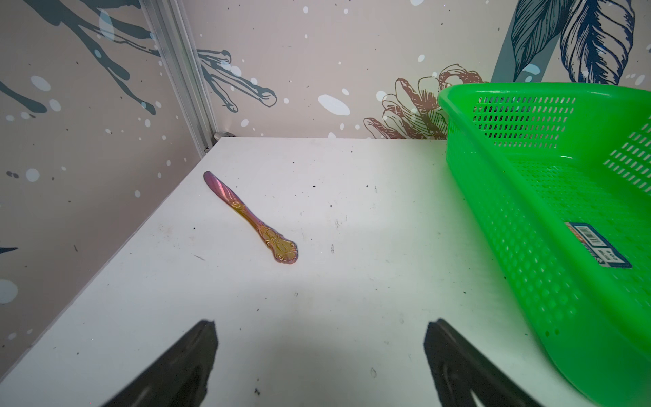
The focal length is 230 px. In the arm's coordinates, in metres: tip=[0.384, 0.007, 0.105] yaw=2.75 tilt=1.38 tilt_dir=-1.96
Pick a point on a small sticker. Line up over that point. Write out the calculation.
Small sticker: at (588, 236)
Going straight down, the gripper lands at: (325, 398)
Error right in the picture ~ 0.279 m
Error up in the picture ~ 0.120 m
Picture right, in the arm's axes = (cos(yaw), sin(yaw)) = (cos(2.75), sin(2.75)) = (-0.924, 0.382)
Picture up, in the arm's axes = (-sin(yaw), cos(yaw)) = (-0.382, -0.924)
Move = error right * picture right + error up * picture up = 0.279 * (-0.924, 0.382) + 0.120 * (-0.382, -0.924) = (-0.304, -0.004) m
Goal = tip + move = (0.384, 0.007) + (-0.304, -0.004) = (0.080, 0.003) m
Length of the move = sqrt((-0.304)**2 + (-0.004)**2) = 0.304 m
Lined up already (within 0.02 m)? 0.304 >= 0.02, so no
